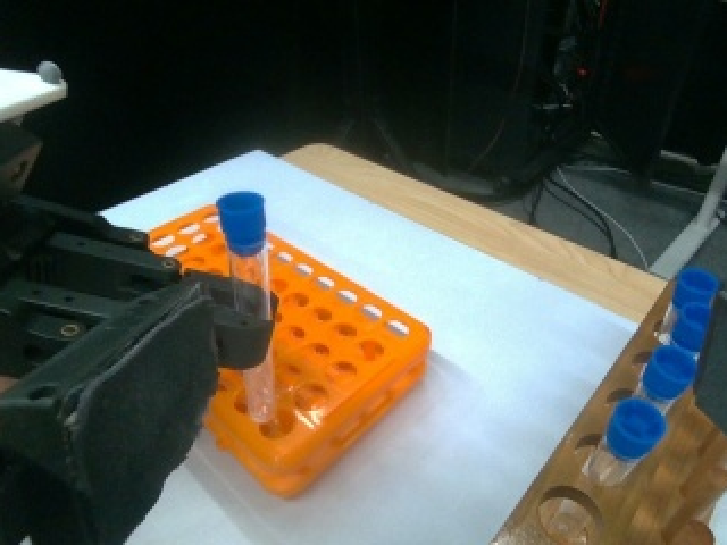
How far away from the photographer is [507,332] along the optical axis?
36.2 cm

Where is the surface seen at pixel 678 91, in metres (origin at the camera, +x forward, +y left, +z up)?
(1.333, -0.899, 0.517)

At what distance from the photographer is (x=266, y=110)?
58.32 inches

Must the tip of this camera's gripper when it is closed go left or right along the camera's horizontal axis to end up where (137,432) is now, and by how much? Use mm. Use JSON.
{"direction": "left", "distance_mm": 48}

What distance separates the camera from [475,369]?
337 mm

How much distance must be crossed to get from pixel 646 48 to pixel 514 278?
1.520 meters

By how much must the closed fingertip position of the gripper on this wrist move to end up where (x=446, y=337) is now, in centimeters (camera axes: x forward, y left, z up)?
(25.2, -4.4, -4.2)

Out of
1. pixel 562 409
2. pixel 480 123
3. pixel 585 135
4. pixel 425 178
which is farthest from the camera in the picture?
pixel 585 135

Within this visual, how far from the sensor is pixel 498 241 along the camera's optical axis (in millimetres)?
490

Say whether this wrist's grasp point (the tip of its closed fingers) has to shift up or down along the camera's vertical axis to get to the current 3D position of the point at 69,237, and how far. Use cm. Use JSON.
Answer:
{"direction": "up", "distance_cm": 2.1}

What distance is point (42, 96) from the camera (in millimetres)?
173

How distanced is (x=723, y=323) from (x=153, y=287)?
20.4 cm

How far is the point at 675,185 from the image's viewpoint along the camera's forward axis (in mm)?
1750

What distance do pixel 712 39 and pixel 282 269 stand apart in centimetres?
198.4

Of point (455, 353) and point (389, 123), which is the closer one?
point (455, 353)

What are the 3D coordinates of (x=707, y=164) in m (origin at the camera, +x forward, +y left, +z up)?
(1.845, -1.368, 0.429)

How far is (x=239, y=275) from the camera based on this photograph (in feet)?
0.608

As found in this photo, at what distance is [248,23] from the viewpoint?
1.333 metres

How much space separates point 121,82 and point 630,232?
148.6cm

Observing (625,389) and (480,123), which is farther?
(480,123)

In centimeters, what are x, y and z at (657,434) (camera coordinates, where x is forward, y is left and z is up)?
(15.3, -9.6, -5.3)

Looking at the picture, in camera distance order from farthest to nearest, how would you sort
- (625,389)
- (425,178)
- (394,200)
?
(425,178) > (394,200) > (625,389)

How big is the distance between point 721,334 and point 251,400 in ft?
0.677

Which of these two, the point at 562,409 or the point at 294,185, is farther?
the point at 294,185

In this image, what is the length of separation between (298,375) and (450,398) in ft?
0.336

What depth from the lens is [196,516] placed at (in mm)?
271

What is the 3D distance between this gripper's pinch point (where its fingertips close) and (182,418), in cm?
5.8
